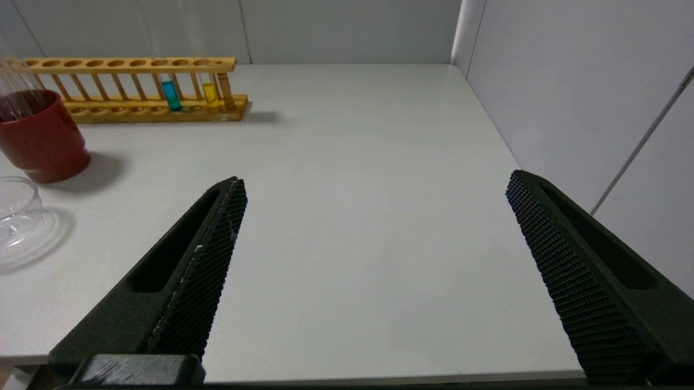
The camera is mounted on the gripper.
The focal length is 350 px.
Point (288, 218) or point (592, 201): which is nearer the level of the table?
point (288, 218)
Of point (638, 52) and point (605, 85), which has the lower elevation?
point (605, 85)
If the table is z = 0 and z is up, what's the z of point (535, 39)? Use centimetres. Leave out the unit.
13.6
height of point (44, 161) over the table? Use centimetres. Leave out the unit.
3.5
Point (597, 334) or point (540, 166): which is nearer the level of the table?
point (540, 166)
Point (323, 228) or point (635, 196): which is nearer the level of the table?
point (323, 228)
